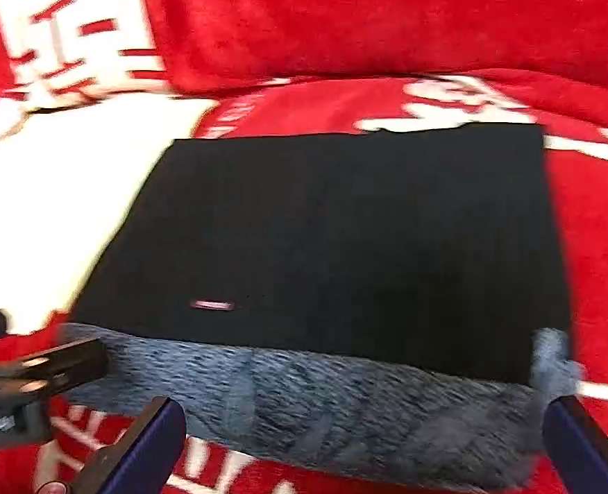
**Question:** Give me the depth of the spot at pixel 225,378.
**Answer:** 17.3 cm

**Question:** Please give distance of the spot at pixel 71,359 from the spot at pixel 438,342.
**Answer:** 15.1 cm

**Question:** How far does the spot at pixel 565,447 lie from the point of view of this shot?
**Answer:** 8.2 cm

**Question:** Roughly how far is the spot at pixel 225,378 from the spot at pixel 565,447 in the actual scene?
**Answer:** 13.3 cm

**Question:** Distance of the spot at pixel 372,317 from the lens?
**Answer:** 17.3 cm

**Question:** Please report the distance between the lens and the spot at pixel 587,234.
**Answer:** 23.7 cm

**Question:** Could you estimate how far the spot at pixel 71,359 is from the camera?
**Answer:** 15.8 cm

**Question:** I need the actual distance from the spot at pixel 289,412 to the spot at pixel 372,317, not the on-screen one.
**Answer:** 5.2 cm

